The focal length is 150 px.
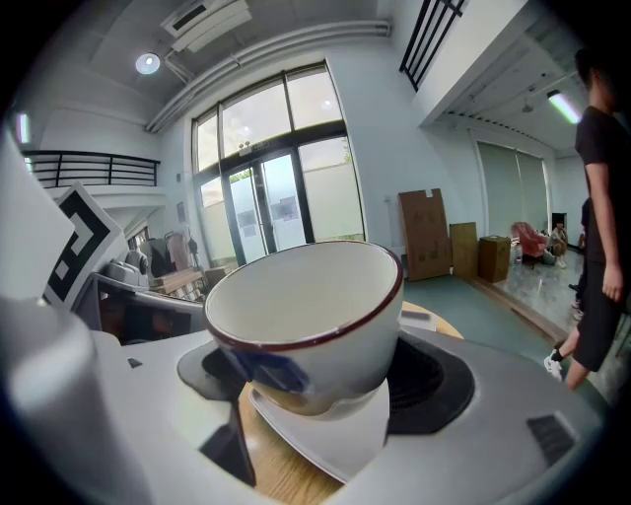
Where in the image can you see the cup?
(306, 317)

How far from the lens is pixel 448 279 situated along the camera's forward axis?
173.6cm

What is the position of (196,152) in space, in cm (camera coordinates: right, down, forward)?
(-292.8, -243.0, 264.9)

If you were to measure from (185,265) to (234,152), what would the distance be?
2507mm

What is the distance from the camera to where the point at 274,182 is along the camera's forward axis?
2.523 metres

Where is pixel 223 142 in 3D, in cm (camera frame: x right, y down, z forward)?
(-201.5, -236.3, 248.4)

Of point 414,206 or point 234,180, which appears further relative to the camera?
point 234,180

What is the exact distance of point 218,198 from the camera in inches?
107.76

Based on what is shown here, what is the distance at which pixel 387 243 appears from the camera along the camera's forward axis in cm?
215.6

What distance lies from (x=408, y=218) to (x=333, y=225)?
1202 mm

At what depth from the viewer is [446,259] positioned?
182.9 centimetres

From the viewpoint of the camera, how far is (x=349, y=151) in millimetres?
2252

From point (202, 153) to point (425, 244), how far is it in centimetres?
484.9

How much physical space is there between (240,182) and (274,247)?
146.3 cm

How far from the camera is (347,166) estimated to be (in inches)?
91.02

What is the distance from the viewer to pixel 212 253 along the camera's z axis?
9.873ft

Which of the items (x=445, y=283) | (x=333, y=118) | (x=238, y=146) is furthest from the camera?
(x=238, y=146)

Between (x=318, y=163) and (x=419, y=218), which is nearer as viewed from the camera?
(x=419, y=218)
